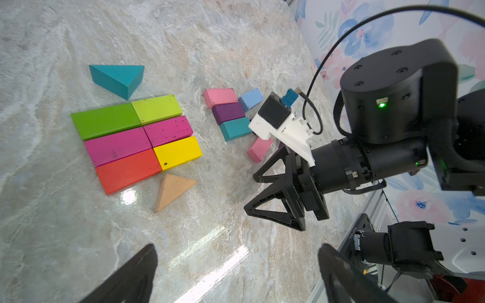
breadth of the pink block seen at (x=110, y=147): 2.8cm
